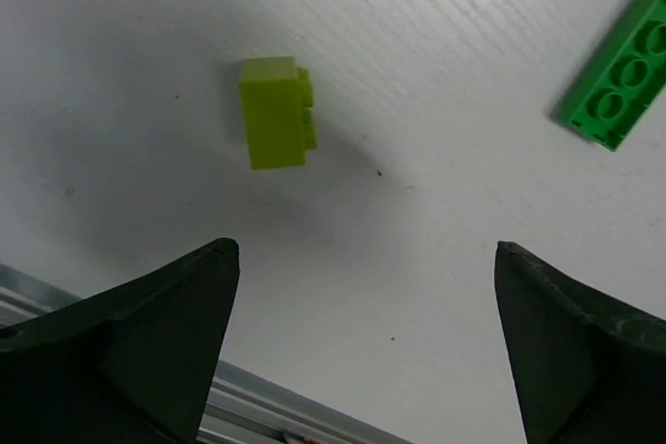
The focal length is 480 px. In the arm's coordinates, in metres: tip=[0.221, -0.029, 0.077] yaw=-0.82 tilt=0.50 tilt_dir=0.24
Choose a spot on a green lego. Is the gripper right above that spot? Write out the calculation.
Green lego: pixel (651, 40)
Going straight down, the gripper lands at: (330, 170)
Offset right in the picture ≈ 0.137 m
Offset up in the picture ≈ 0.051 m
Picture right, in the arm's axes = (cos(yaw), sin(yaw)) = (cos(-0.82), sin(-0.82)) = (0.682, -0.731)
Picture up, in the arm's axes = (-sin(yaw), cos(yaw)) = (0.731, 0.682)
Move = offset right × picture right + offset up × picture up = 0.137 × (0.682, -0.731) + 0.051 × (0.731, 0.682) = (0.131, -0.065) m
Target = tip + move = (0.221, -0.029) + (0.131, -0.065) = (0.352, -0.094) m
Distance to move = √(0.131² + (-0.065)²) = 0.146 m
Lined up (within 0.02 m)? 0.146 ≥ 0.02, so no
